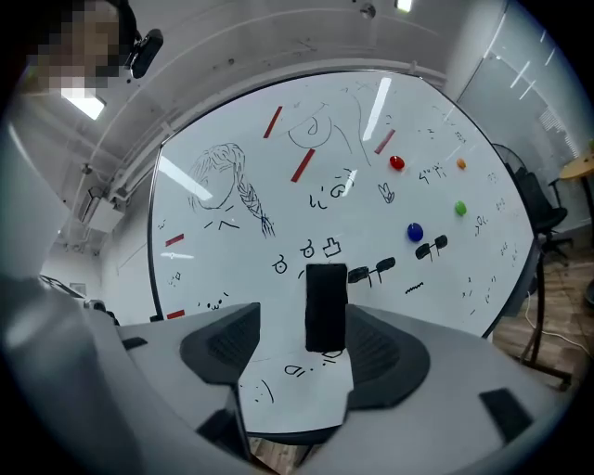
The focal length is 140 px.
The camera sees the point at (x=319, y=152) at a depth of nine inches.
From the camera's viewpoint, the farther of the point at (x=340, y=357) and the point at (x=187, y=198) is the point at (x=187, y=198).
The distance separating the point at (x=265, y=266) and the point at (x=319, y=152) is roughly nine inches.
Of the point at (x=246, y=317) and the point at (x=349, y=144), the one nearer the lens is the point at (x=246, y=317).
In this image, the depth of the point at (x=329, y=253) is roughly eight inches.
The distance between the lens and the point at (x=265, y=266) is eight inches.
